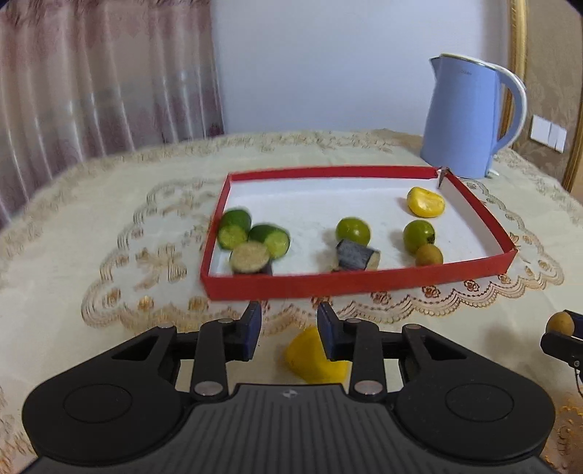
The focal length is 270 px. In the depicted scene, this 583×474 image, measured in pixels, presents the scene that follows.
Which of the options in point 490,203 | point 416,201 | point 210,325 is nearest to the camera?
point 210,325

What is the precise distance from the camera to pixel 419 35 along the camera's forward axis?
0.768 m

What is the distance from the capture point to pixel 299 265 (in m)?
0.256

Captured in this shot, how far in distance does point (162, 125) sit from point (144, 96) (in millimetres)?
178

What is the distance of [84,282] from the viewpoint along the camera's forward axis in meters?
0.238

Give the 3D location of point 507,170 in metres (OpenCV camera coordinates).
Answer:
(0.518, -0.171, 0.477)

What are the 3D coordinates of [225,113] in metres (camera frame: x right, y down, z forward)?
(-0.320, -0.639, 1.227)

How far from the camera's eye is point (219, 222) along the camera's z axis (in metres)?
0.271

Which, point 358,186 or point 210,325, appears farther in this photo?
point 358,186

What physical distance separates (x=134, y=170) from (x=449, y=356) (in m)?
0.564

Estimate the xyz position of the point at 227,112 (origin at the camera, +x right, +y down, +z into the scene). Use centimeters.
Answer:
(-30.3, -64.3, 121.7)

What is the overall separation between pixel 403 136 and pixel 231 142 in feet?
1.338

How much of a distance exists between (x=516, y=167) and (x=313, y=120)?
0.886 metres

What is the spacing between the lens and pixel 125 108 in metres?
0.750

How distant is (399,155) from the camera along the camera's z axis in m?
0.488

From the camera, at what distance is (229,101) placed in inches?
46.52

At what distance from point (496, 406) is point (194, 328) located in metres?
0.205

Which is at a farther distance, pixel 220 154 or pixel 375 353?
pixel 220 154

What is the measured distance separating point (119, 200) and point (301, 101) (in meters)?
0.980

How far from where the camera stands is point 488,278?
0.763 ft

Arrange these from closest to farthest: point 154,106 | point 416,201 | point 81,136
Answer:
point 416,201 → point 81,136 → point 154,106

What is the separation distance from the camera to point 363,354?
76 mm

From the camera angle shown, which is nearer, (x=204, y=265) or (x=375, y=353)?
(x=375, y=353)
